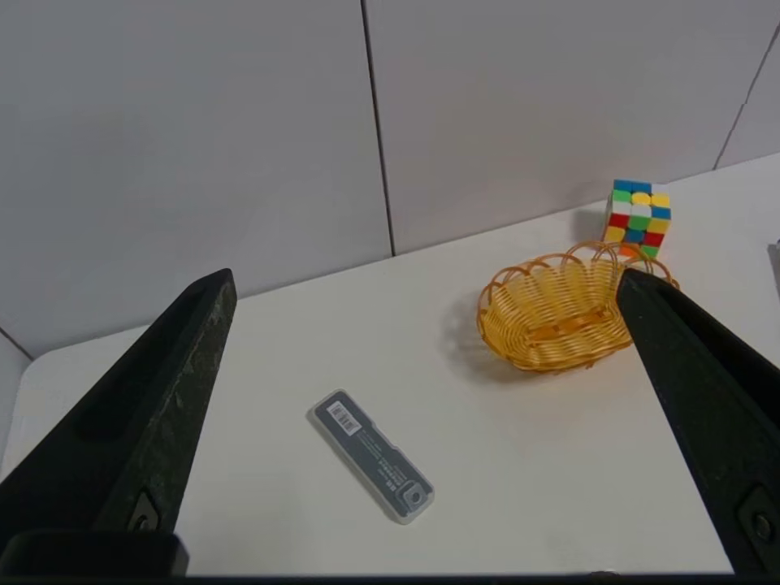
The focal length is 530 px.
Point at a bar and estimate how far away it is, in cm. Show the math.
Pixel: (369, 455)
Edges: (320, 402), (422, 512)
Size in pixels = √((422 - 320)² + (512 - 402)²) = 150 px
Real size ≈ 12.6 cm
Distance from the camera = focal length · real size / size in pixels = 530 · 12.6 / 150 = 44.5 cm
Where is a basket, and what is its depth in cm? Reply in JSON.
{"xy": [554, 312], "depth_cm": 47.6}
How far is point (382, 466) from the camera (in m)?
0.42
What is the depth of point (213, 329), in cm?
10.5
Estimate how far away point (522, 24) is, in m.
0.43
